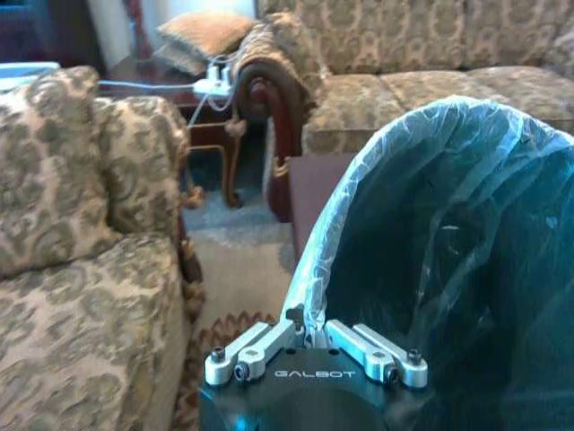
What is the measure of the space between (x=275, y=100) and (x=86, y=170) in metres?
0.79

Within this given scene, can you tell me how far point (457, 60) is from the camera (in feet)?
5.97

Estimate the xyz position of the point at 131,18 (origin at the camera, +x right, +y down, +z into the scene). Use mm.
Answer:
(-978, -912, 1776)

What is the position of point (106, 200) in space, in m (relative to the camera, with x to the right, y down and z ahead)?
(-0.524, -0.034, 0.822)

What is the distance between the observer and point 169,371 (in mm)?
839

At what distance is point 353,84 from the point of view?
1.64m

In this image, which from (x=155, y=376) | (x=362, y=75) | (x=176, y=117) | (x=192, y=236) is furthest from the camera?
(x=362, y=75)

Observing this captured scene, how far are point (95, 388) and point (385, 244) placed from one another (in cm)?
59.5

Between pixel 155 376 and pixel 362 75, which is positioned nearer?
pixel 155 376

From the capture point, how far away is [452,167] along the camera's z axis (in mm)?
235

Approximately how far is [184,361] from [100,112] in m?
0.68

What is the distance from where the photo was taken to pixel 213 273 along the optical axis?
4.535 feet

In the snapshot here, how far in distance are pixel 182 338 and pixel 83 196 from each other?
46.3 centimetres

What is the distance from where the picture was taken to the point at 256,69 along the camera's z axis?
1.28 metres

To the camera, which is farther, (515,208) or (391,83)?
(391,83)

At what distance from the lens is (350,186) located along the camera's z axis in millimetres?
179

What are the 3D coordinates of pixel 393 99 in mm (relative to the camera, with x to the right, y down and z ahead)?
(536, -462, 1521)

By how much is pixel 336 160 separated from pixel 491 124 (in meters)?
0.80

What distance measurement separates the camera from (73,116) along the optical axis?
2.533 feet

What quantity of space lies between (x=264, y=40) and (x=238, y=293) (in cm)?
90.6

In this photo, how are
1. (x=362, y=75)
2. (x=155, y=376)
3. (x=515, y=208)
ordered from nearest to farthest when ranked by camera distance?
(x=515, y=208)
(x=155, y=376)
(x=362, y=75)

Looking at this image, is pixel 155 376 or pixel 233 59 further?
pixel 233 59

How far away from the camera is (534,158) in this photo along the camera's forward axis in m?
0.21
